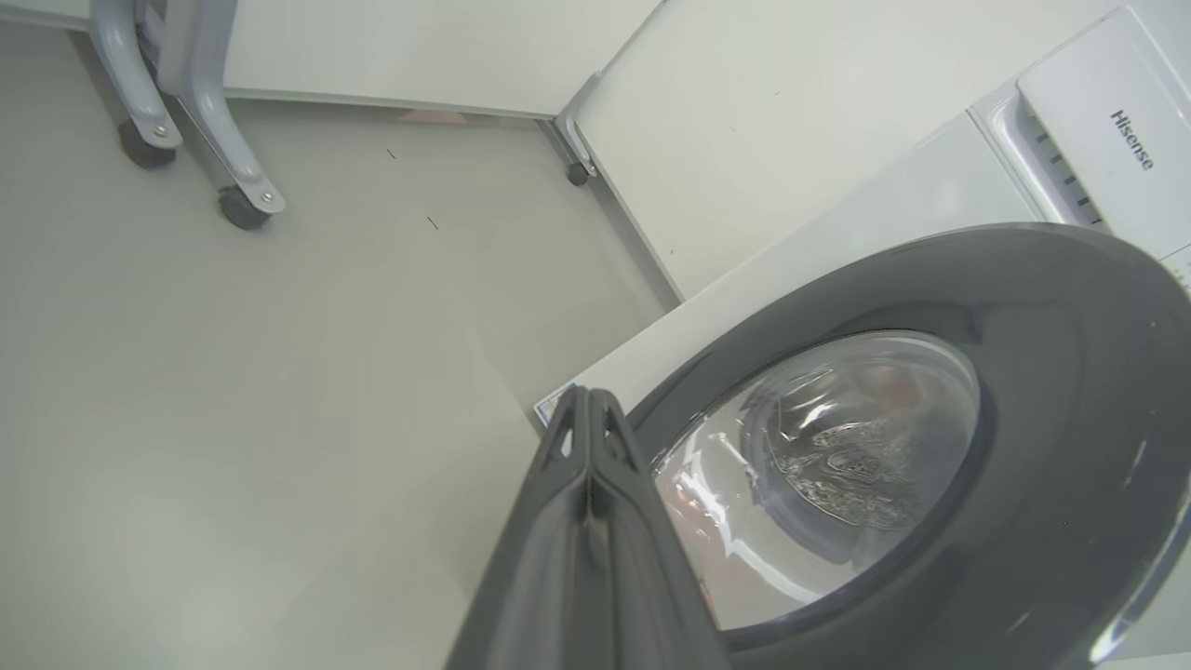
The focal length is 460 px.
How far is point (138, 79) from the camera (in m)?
0.54
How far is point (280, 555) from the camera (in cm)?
47.3
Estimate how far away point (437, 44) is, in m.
0.79
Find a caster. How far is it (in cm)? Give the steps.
Location: (151, 156)
Opposite edges: (117, 130), (165, 164)
Apparent span = sqrt((165 - 117)**2 + (164 - 130)**2) = 59 px
True span ~ 6.8 cm
Distance = focal length * true span / apparent span = 460 * 6.8 / 59 = 53.0 cm
